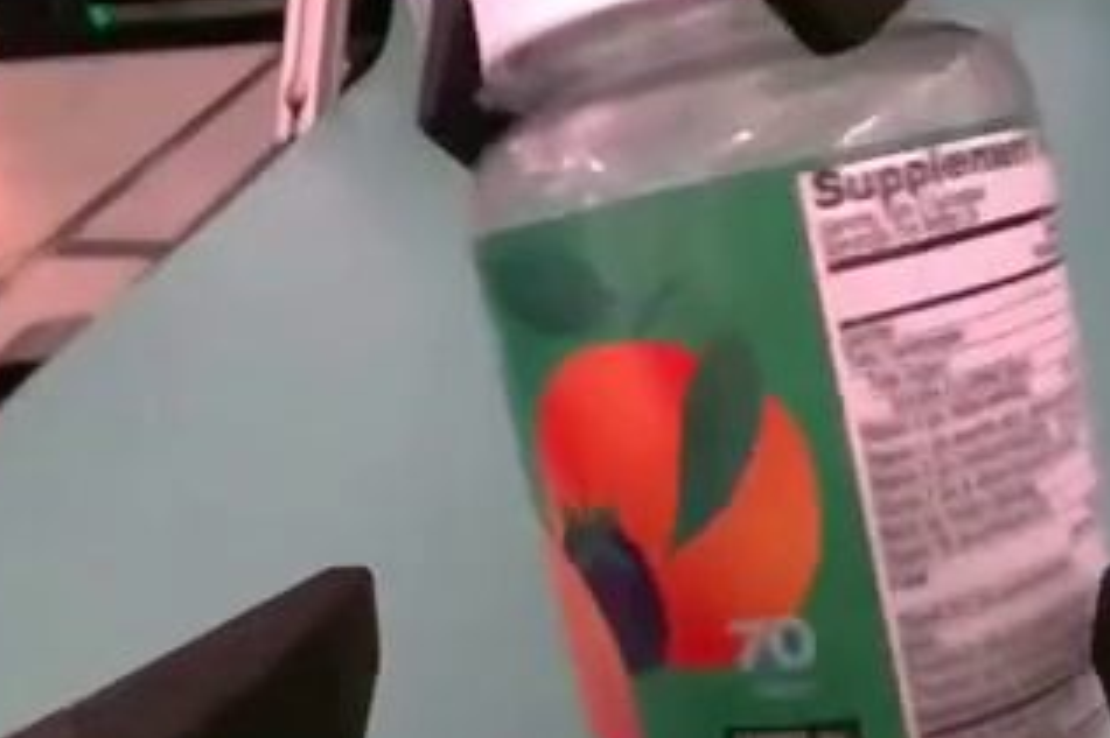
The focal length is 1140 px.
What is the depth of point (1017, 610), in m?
0.103
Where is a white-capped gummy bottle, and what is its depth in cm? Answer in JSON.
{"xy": [772, 253], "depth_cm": 9.8}
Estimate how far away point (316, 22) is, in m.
0.500
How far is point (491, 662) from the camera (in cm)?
24.9
